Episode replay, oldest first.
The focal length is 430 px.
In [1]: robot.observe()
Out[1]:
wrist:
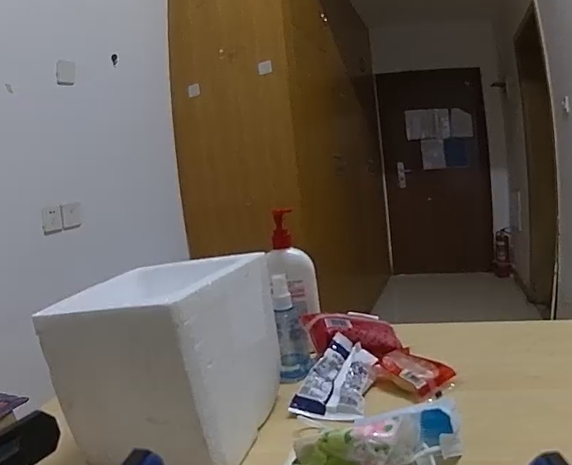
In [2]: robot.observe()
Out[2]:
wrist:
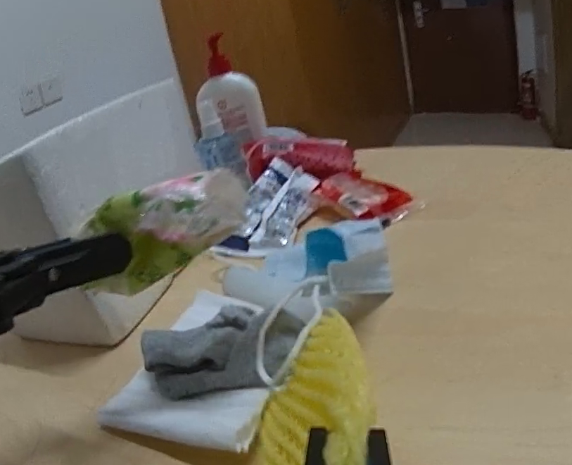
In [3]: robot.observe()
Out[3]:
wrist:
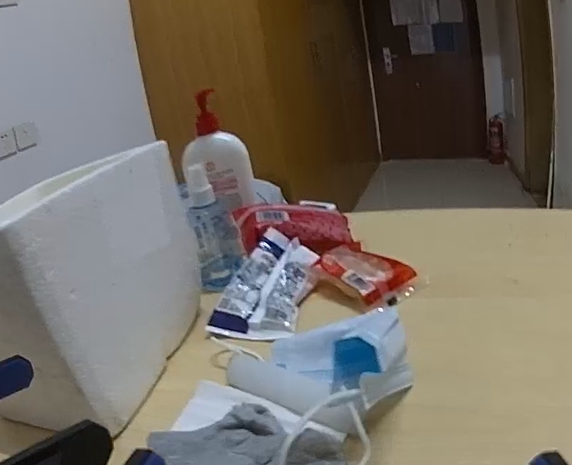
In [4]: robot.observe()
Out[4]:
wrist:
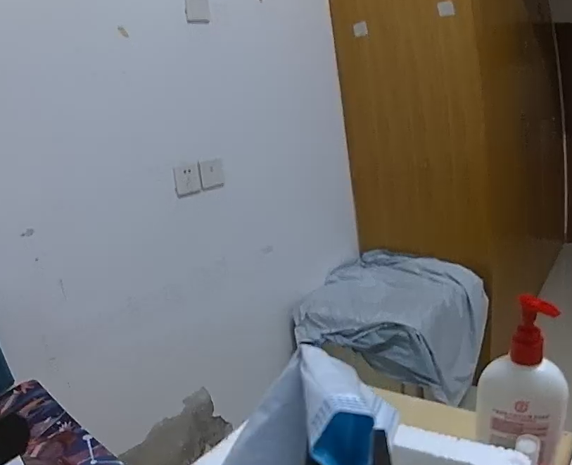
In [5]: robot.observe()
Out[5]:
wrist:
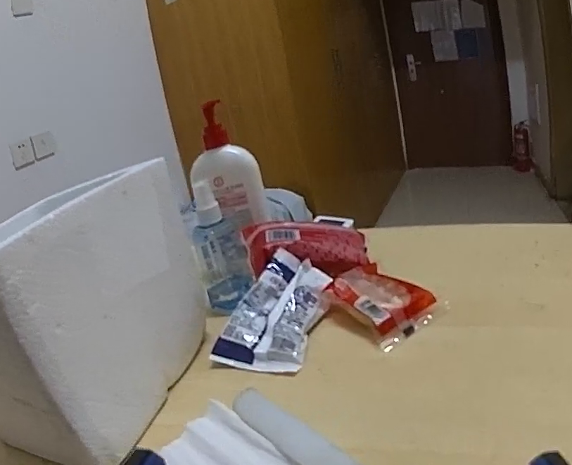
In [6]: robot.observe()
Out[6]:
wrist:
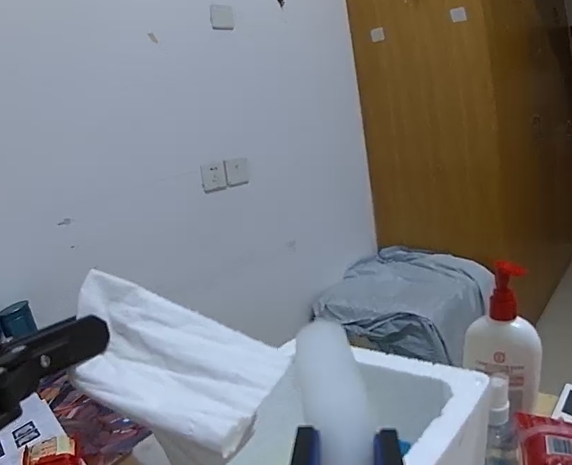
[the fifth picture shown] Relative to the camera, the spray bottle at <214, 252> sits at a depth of 0.40m.
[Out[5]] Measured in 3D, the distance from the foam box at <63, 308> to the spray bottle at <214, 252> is 0.18m.
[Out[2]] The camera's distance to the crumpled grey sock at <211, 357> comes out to 0.23m.
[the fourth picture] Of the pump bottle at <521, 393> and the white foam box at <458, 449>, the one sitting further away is the pump bottle.
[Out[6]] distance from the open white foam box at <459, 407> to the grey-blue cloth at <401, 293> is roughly 1.29m
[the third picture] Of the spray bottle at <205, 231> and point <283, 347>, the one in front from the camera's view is point <283, 347>.
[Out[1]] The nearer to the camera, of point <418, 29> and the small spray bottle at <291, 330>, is the small spray bottle at <291, 330>.
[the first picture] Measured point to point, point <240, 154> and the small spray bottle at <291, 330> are 1.51m apart.
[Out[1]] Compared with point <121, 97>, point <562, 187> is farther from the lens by 0.32m.
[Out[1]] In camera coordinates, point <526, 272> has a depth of 3.02m.
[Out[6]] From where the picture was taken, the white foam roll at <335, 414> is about 0.12m away.
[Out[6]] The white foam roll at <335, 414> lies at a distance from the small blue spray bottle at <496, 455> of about 0.27m.
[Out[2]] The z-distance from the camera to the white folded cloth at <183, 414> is 0.21m.
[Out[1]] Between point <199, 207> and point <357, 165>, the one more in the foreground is point <199, 207>.
